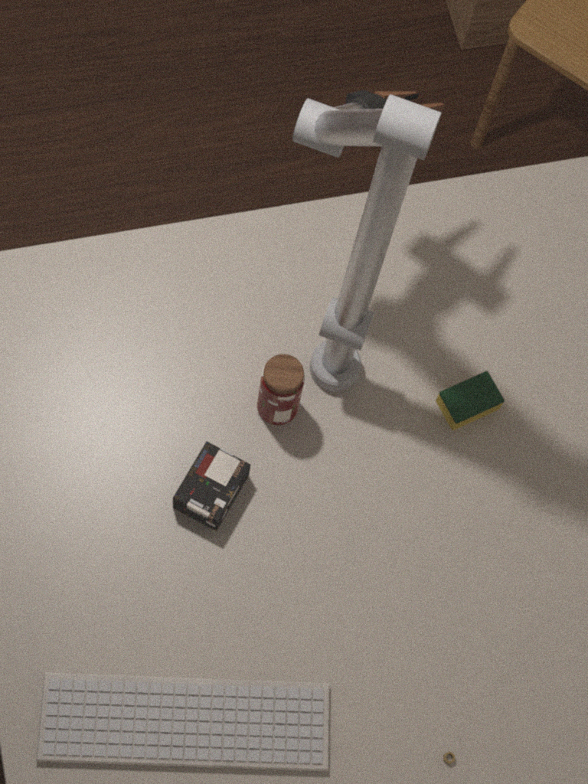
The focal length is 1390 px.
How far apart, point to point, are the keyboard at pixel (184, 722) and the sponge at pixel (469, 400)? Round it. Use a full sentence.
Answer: Between the keyboard at pixel (184, 722) and the sponge at pixel (469, 400), the distance is 0.7m.
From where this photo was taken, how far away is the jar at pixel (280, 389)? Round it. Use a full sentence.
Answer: The estimated depth of the jar at pixel (280, 389) from the camera is 2.2m.
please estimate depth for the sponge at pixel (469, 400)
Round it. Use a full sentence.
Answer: The sponge at pixel (469, 400) is at a depth of 2.3m.
